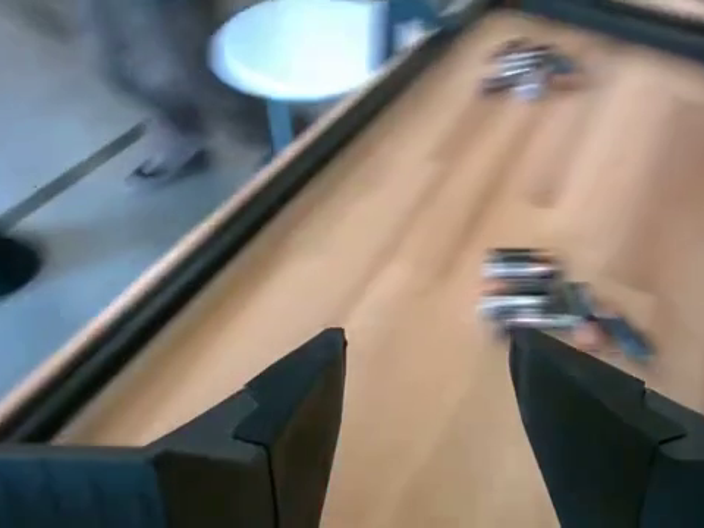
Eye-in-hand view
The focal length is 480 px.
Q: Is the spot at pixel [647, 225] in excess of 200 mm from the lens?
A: yes
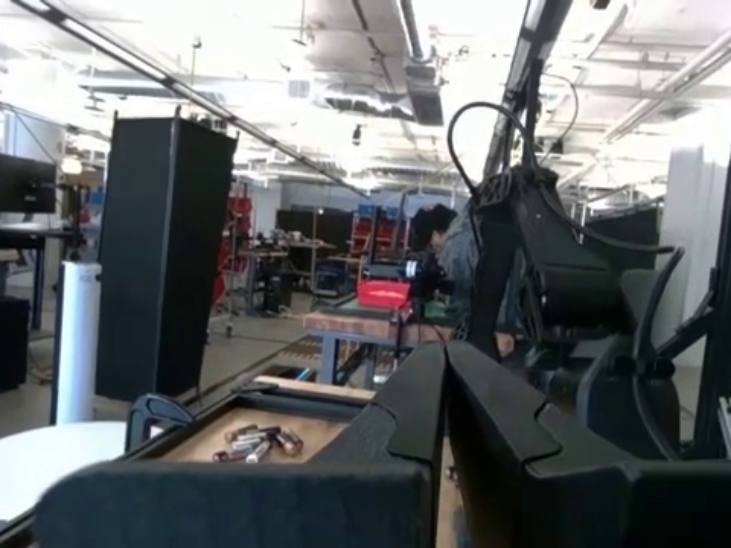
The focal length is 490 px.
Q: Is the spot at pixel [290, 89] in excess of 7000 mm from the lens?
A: no
